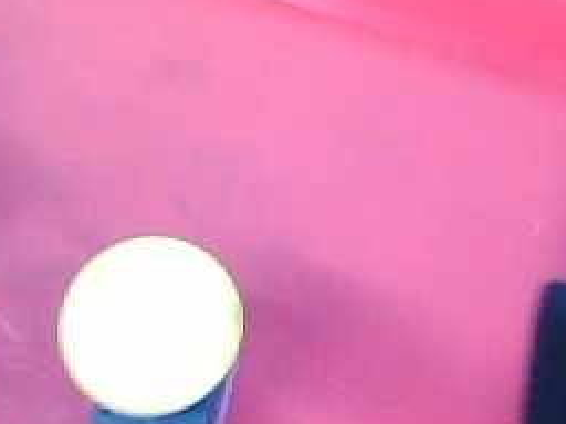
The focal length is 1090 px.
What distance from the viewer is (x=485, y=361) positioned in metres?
0.314

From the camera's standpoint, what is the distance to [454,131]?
343 millimetres

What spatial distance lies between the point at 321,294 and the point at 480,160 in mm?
67

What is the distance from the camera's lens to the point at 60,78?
347 millimetres

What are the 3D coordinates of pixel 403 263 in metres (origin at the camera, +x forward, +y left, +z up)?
(0.325, -0.035, -0.015)

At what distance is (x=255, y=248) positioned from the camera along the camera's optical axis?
12.82 inches

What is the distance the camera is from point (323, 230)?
0.329 meters

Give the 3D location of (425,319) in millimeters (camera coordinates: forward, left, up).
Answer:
(318, -41, -30)

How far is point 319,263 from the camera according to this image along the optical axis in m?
0.324

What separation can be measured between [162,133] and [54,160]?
1.35 inches

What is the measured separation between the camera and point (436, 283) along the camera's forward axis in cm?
32.3

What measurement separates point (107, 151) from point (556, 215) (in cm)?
13.8

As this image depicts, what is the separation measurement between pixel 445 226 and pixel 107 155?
105 millimetres

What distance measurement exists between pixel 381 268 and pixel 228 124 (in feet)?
0.216

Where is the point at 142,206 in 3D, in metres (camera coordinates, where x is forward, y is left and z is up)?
(0.330, 0.042, 0.002)

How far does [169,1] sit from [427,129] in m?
0.096

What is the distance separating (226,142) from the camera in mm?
340

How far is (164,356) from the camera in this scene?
0.770 feet
